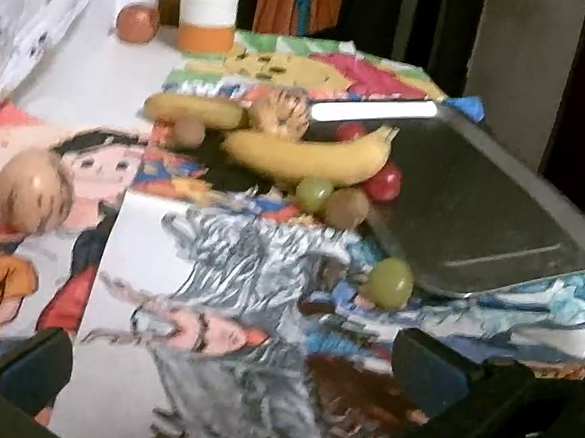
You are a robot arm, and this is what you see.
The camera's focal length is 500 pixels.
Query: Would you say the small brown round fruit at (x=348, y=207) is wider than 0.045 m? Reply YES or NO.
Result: NO.
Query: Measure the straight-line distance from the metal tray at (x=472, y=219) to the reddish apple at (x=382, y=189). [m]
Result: Approx. 0.08 m.
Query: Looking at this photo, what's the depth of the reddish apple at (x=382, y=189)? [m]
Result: Approx. 0.37 m.
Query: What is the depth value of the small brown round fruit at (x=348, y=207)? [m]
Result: Approx. 0.32 m.
